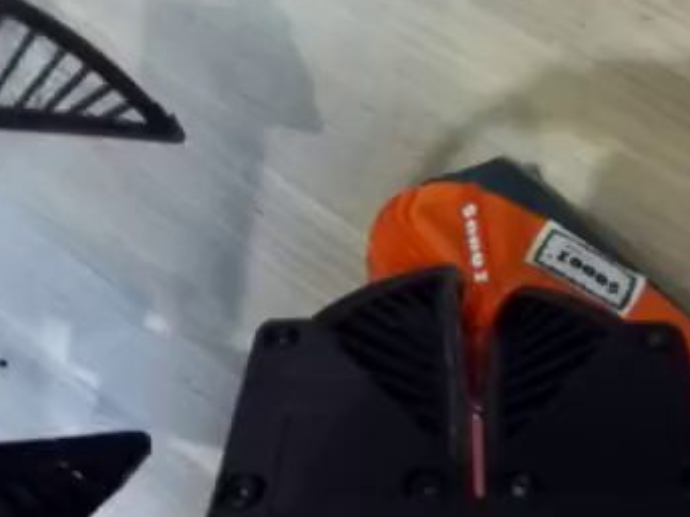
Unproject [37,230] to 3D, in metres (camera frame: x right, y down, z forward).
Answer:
(-0.133, -0.013, 0.351)

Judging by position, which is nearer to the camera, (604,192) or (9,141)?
(604,192)

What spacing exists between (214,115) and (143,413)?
0.443 ft

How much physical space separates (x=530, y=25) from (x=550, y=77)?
0.021 metres

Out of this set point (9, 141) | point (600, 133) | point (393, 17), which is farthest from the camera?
point (9, 141)

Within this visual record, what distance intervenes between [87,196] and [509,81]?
190 millimetres

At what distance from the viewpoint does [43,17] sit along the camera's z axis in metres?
0.185

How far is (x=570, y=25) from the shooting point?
257 mm

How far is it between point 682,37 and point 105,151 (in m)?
0.240

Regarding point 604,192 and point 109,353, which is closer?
point 604,192

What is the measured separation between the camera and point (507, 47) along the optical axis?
0.266m

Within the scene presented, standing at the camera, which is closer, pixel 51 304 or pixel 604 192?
pixel 604 192

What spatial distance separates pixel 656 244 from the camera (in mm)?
257

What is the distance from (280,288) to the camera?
314mm

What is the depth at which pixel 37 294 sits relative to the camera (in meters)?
0.356

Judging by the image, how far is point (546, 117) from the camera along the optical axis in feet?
0.869

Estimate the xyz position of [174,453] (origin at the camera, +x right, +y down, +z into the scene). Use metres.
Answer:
(-0.073, 0.085, 0.342)

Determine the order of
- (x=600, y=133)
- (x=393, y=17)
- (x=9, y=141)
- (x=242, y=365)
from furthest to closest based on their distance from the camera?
(x=9, y=141)
(x=242, y=365)
(x=393, y=17)
(x=600, y=133)

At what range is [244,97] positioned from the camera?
307 millimetres

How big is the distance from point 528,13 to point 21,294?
0.835ft

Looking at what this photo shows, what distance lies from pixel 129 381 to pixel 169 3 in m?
0.163

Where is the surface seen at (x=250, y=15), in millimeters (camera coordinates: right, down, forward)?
(-37, -98, 302)

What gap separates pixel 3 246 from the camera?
0.359 metres
